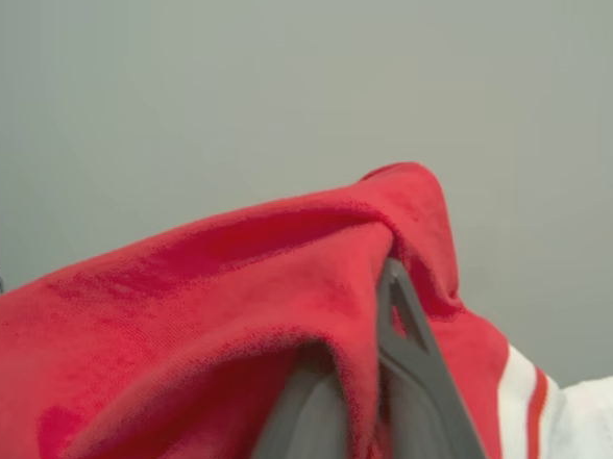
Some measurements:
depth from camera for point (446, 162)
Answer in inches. 20.8in.
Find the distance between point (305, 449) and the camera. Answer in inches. 2.6in.
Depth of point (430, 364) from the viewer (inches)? 3.0in.
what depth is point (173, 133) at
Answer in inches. 24.2in.
